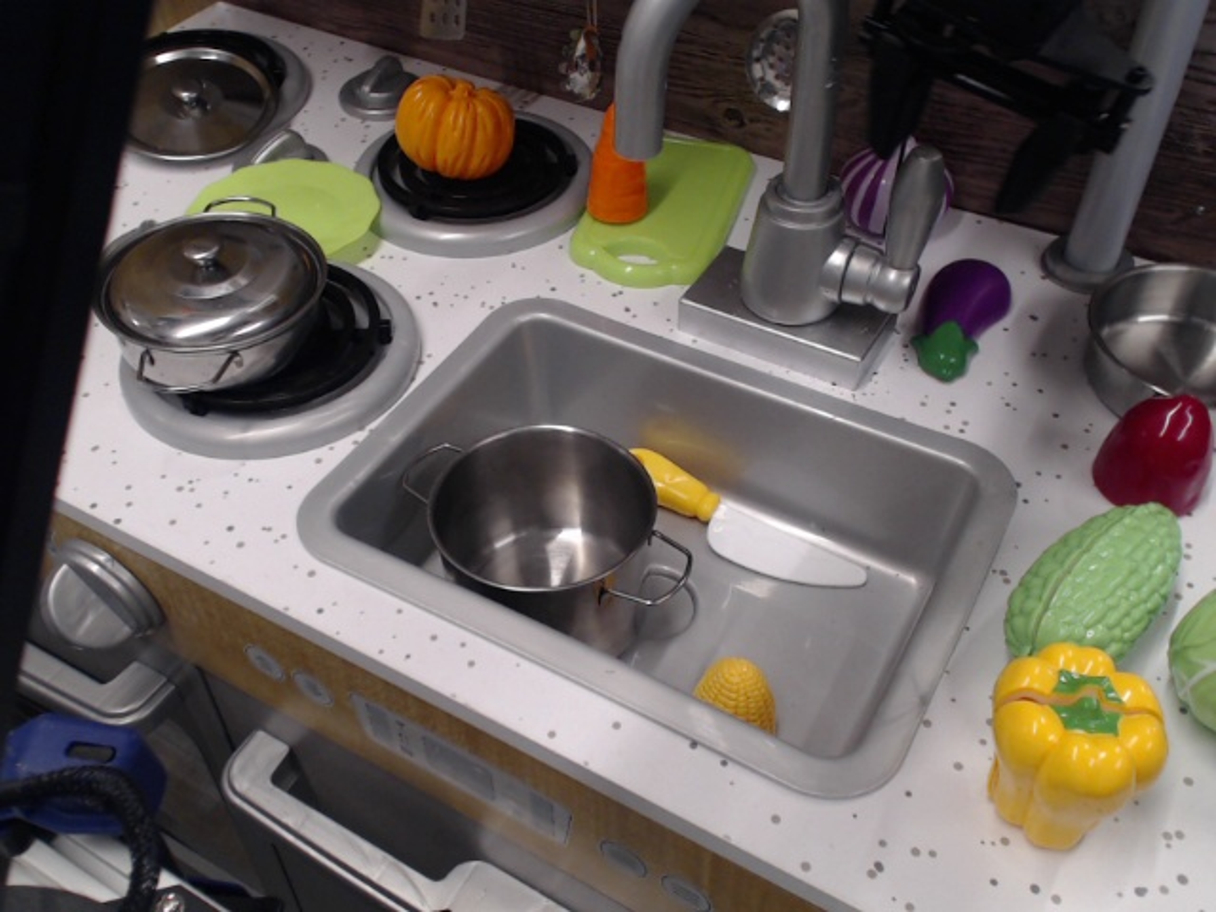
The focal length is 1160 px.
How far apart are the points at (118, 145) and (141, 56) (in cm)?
1.2
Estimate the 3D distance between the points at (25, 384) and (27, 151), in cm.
3.3
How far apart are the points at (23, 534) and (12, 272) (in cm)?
4.2
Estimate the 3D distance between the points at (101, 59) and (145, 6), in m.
0.008
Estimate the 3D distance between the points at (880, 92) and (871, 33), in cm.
2.2
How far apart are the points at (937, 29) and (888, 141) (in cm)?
4.4
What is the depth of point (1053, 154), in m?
0.409
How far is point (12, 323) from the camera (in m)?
0.149
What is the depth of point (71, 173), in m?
0.145
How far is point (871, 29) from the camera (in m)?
0.432
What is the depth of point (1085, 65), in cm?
39.0
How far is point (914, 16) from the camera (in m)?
0.420
